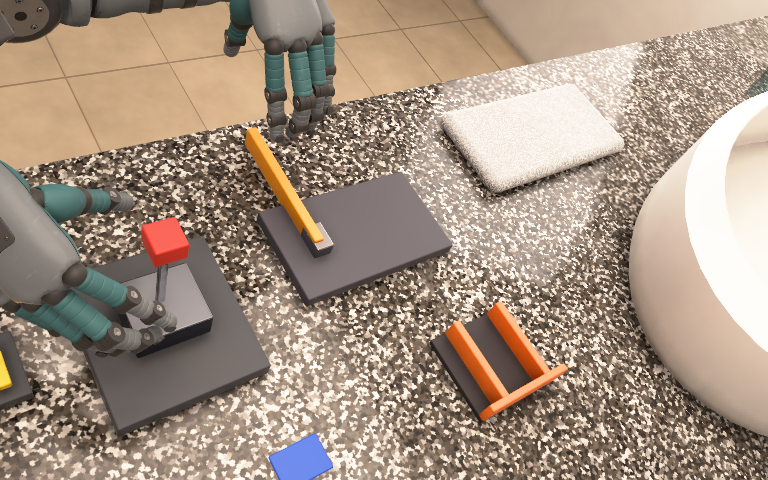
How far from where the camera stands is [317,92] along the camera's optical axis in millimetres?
603

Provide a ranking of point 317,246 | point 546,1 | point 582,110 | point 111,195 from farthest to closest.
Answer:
1. point 546,1
2. point 582,110
3. point 317,246
4. point 111,195

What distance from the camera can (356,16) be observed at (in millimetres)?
2450

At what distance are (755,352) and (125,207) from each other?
2.091ft

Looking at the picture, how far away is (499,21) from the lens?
2.690m

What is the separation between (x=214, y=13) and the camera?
2.215 m

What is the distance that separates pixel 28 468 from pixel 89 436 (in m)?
0.049

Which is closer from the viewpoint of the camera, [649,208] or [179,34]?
[649,208]

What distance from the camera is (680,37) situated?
1298mm

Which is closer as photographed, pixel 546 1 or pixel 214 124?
pixel 214 124

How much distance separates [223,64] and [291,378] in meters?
1.658

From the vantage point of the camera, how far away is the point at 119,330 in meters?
0.478

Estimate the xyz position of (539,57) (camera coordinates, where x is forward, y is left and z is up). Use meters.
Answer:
(2.575, -0.609, 0.714)

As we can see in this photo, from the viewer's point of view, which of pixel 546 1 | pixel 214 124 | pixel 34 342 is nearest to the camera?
pixel 34 342

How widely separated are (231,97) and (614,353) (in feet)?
5.083

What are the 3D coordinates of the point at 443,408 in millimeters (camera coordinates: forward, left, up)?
(675, -61, -173)

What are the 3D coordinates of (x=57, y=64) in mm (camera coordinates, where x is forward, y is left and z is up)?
(1882, 934, 502)

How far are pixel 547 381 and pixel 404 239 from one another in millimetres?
223

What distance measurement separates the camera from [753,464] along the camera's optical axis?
75.7 cm

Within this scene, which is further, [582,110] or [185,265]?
[582,110]

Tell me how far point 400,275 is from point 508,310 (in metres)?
0.136

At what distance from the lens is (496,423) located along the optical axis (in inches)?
26.93

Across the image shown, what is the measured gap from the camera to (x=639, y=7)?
2.179 m
